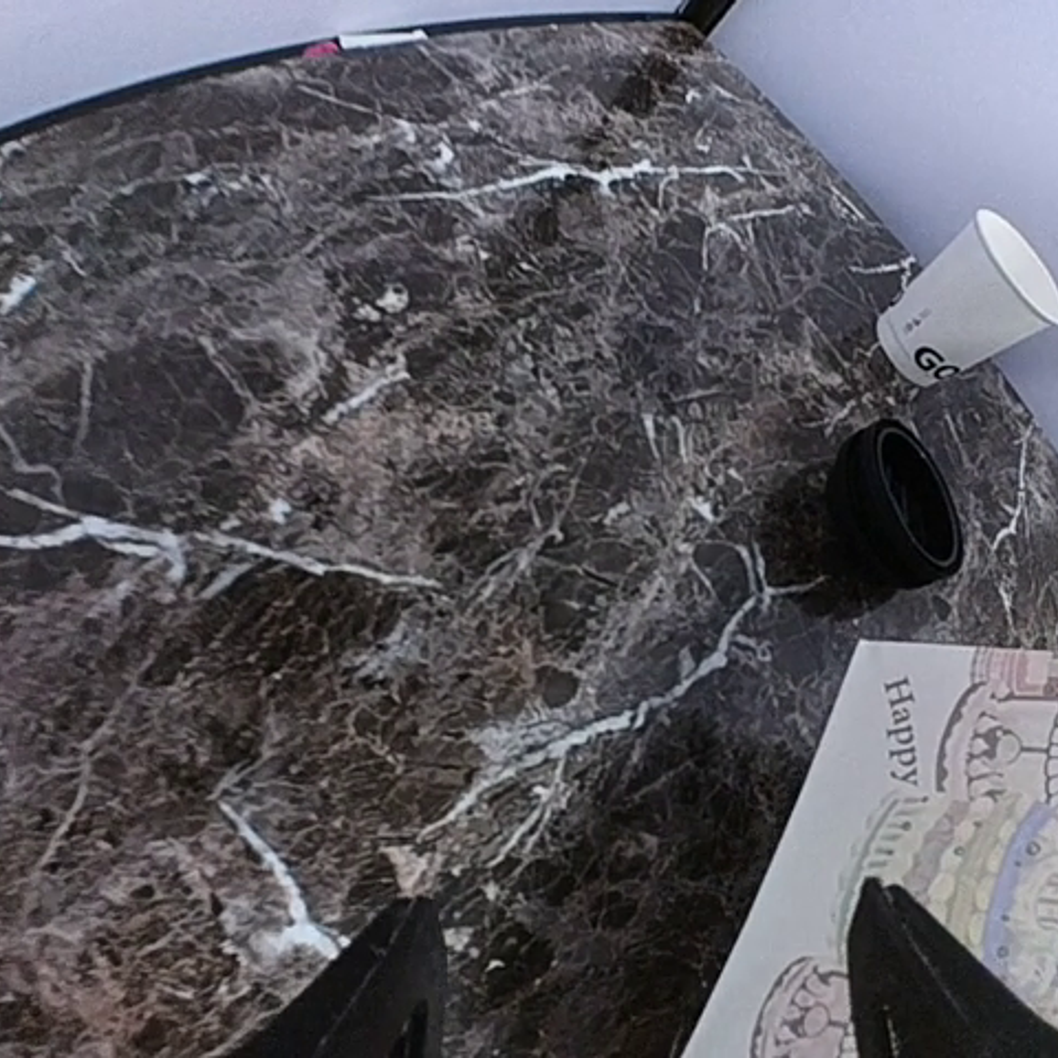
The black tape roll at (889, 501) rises 4 cm from the work surface.
